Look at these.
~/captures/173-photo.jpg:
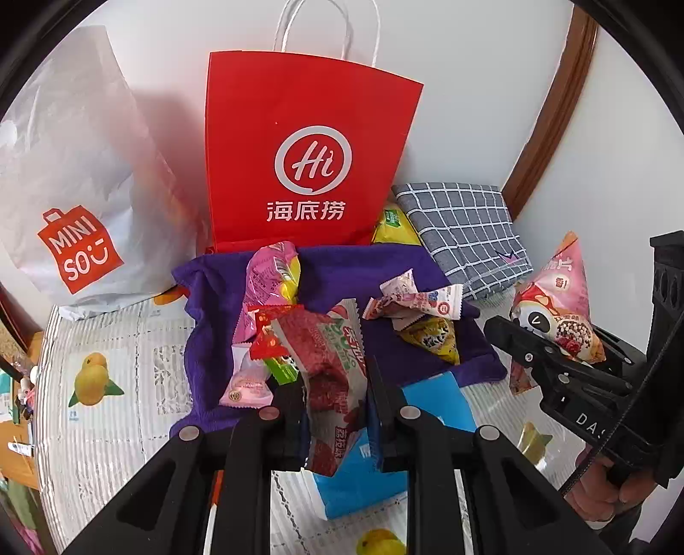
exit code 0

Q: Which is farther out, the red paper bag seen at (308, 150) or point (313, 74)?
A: The red paper bag seen at (308, 150)
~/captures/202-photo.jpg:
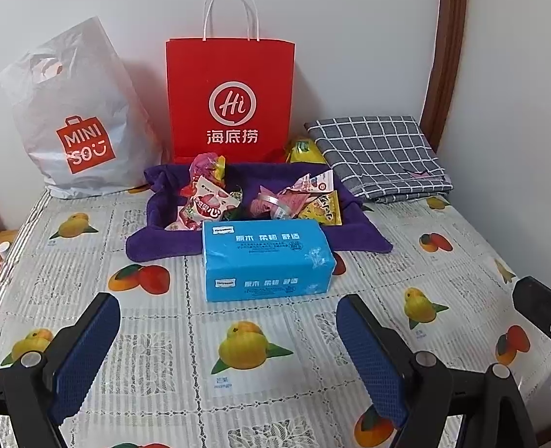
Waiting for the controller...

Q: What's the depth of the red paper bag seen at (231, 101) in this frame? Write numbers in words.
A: Forty-nine centimetres
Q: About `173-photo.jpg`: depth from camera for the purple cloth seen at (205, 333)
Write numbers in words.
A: Twenty-three centimetres
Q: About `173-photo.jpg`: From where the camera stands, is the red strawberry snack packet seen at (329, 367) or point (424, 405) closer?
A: The red strawberry snack packet seen at (329, 367)
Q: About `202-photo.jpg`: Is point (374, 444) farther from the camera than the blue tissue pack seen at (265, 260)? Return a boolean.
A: False
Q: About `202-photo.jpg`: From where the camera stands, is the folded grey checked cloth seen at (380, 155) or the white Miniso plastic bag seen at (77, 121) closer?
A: The white Miniso plastic bag
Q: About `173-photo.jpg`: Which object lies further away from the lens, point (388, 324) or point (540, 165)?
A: Point (540, 165)
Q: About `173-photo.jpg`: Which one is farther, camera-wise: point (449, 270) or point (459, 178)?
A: Point (459, 178)
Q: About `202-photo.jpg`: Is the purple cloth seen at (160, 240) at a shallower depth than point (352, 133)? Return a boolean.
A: True
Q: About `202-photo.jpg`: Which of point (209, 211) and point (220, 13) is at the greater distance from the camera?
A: Point (220, 13)
